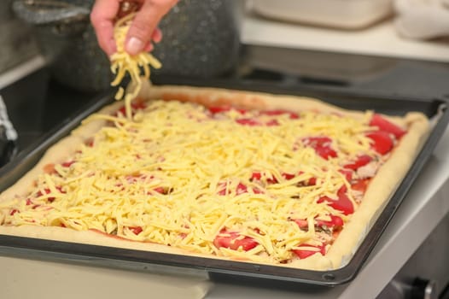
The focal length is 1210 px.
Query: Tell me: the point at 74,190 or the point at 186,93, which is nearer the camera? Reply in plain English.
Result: The nearer one is the point at 74,190.
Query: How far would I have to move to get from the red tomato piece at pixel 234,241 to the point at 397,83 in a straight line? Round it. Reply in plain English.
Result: Around 2 ft, point to point.
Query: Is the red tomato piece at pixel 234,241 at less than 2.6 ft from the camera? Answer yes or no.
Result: No.
